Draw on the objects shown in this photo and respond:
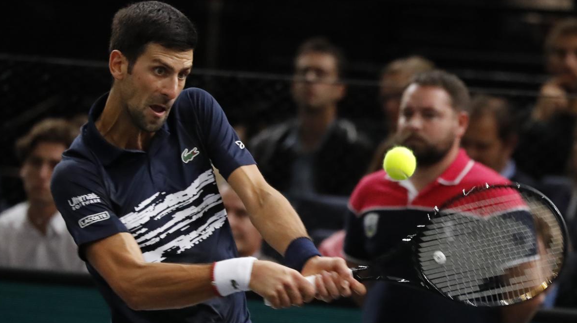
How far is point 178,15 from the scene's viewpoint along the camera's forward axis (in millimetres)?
5564

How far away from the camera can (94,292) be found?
30.1ft

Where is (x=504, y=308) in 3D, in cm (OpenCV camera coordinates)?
(92, 63, 749)

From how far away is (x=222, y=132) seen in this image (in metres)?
5.97

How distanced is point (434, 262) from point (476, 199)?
1.94 ft

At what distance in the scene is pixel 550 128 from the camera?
9.98m

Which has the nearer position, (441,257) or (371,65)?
(441,257)

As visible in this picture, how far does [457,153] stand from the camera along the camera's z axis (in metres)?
7.96

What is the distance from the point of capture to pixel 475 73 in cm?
1404

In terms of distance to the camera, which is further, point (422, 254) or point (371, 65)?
point (371, 65)

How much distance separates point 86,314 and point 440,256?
316cm

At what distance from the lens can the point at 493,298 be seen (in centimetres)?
671

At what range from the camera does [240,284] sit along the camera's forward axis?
513cm

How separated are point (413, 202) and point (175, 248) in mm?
2178

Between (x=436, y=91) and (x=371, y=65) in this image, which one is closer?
(x=436, y=91)

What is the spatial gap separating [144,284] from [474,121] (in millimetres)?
4644

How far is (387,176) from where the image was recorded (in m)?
7.92

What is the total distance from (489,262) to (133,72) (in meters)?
1.76

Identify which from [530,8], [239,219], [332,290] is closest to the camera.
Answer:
[332,290]

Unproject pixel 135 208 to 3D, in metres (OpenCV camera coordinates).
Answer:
(-0.50, 0.15, 5.70)

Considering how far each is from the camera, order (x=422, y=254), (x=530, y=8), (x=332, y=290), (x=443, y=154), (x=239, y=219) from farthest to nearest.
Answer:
(x=530, y=8) > (x=239, y=219) > (x=443, y=154) > (x=422, y=254) > (x=332, y=290)

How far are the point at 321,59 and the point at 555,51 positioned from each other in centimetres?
159

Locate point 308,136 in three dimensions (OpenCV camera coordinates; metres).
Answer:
(0.12, -0.14, 9.93)
